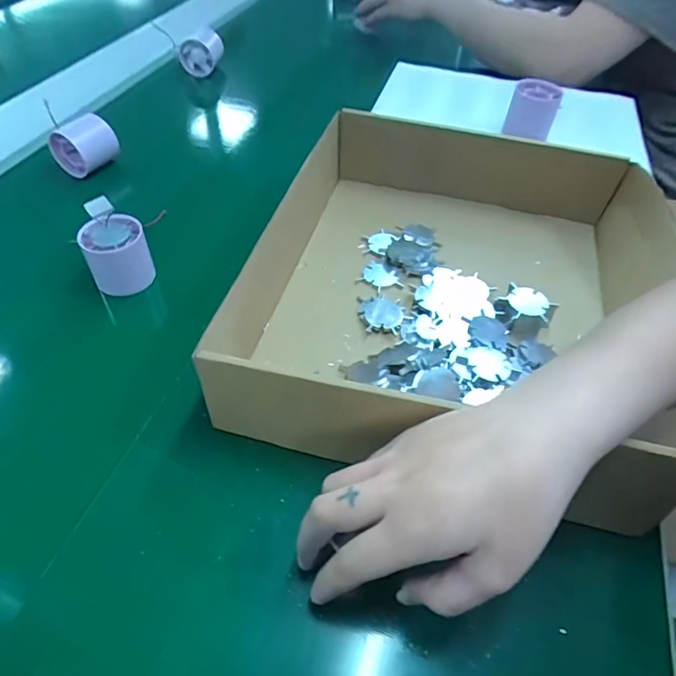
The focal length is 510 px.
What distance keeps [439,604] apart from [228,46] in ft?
7.48

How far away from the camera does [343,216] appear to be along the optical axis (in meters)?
0.52

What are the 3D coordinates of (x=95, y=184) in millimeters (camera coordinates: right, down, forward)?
(-293, -186, 610)

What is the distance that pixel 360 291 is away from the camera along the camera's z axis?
459 millimetres

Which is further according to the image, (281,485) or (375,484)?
(281,485)

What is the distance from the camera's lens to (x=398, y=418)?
11.69 inches

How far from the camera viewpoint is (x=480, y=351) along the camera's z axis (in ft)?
1.28

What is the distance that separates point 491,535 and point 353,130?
42.4 centimetres

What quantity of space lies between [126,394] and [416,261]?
0.55 meters

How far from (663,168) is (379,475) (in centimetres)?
102.2

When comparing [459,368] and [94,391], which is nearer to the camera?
[459,368]

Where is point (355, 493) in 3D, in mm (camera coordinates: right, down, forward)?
(9, 79, 257)

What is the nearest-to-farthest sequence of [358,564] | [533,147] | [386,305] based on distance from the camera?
[358,564] → [386,305] → [533,147]

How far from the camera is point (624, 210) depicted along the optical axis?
1.697 ft

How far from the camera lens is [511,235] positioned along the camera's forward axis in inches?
22.49

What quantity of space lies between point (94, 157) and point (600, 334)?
0.56 metres

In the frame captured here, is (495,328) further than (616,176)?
No

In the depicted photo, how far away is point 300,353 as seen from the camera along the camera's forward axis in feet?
1.60

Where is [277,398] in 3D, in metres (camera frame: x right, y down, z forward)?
(-0.038, 0.038, 0.312)

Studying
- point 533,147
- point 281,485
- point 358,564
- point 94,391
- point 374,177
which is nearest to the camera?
point 358,564

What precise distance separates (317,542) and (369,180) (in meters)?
0.41

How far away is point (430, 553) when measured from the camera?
232mm

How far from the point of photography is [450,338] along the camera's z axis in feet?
1.34
